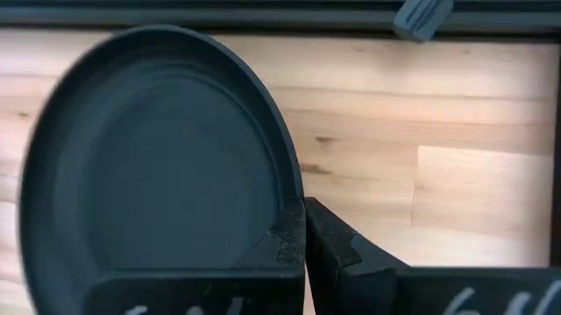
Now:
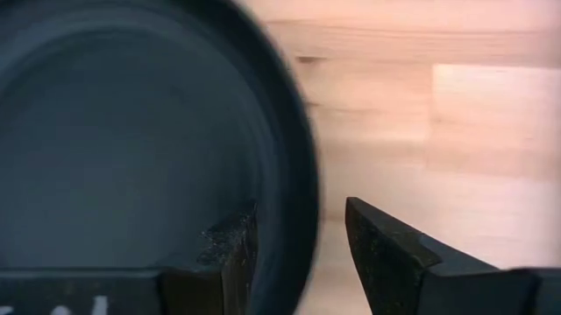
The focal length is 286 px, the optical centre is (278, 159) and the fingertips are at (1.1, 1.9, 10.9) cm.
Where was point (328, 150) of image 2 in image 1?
[337, 207]
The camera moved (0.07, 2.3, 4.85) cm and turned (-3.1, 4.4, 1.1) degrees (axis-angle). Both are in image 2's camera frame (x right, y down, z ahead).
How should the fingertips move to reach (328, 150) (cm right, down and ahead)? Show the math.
Match in image 1: (337, 207)
Lens distortion: small
With the camera's turn undone = (337, 207) rotated by (3.1, -4.4, -1.1) degrees = (315, 190)
Disparity in y = 190 - 150 = 40 px
Pixels from centre = 190 - 159 = 31 px
Depth = (focal length · move down - pixels from centre · move ahead) / disparity = (286 · 2.3 - 31 · 4.85) / 40 = (657.8 - 150.35) / 40 = 507.45 / 40 = 12.7 cm
Right of the camera = (x - centre x) · depth / focal length = (328 - 278) · 12.7 / 286 = 2.2 cm
Down from the camera = (y - centre y) · depth / focal length = (150 - 159) · 12.7 / 286 = -0.4 cm
Offset = (right, down, depth) - fingertips = (2.2, -0.4, 12.7) - (1.1, 1.9, 10.9) = (1.1, -2.3, 1.8) cm
Would the fingertips close on that exact spot? no
